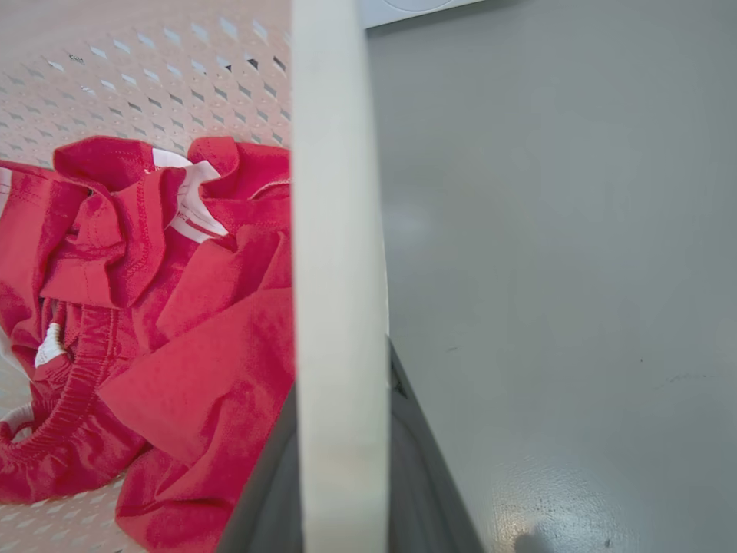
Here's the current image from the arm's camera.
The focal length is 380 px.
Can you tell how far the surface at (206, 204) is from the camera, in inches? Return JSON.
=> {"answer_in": 8.2}
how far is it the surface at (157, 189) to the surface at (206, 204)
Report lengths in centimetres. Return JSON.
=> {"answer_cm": 2.8}
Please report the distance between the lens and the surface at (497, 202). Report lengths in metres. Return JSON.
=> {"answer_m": 0.247}
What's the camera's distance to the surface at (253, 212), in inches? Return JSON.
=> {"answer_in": 8.3}
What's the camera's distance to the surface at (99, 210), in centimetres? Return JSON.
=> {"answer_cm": 20.7}
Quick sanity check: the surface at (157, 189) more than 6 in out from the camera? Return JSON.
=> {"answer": true}
